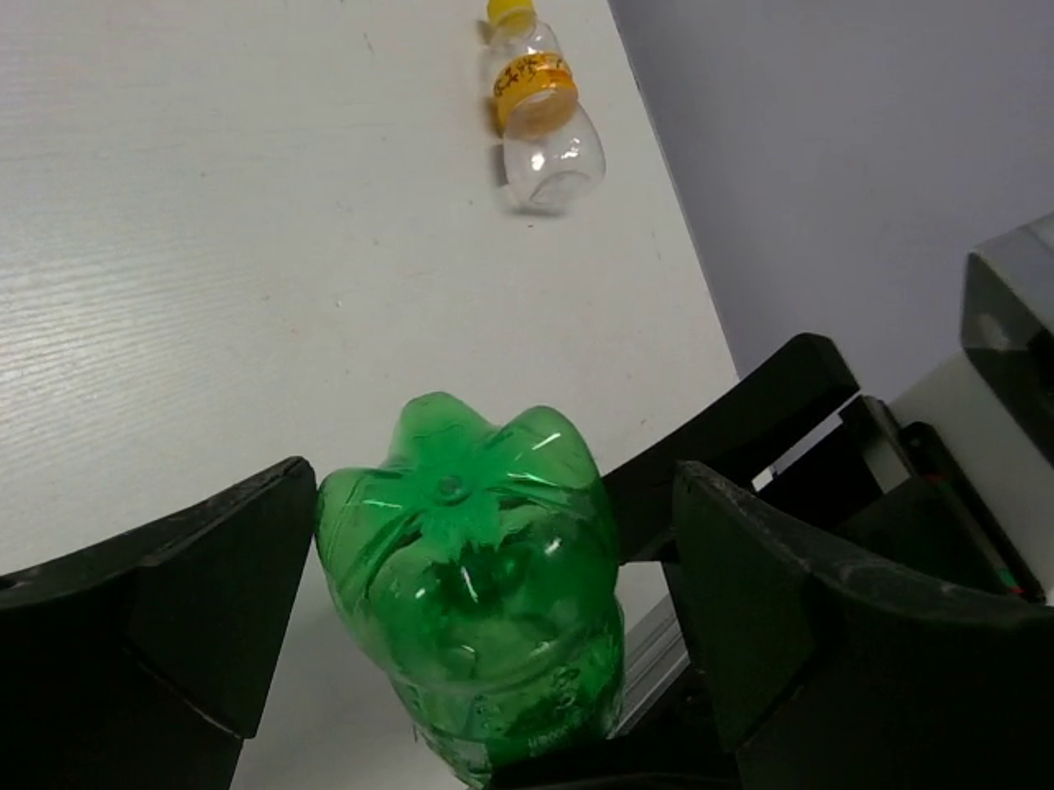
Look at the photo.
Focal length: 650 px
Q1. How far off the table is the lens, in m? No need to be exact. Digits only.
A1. 0.33

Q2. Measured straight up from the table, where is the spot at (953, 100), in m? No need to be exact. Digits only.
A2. 0.20

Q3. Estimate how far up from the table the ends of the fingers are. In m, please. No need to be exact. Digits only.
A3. 0.21

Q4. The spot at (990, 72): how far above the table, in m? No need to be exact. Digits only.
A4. 0.23

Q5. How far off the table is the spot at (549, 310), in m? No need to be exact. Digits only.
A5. 0.00

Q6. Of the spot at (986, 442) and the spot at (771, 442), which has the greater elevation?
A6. spot at (986, 442)

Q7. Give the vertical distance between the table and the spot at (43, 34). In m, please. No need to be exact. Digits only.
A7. 0.00

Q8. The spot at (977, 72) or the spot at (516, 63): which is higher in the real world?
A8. spot at (977, 72)

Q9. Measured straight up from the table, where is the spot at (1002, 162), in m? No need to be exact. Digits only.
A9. 0.22

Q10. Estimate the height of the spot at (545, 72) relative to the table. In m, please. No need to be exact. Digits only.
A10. 0.05

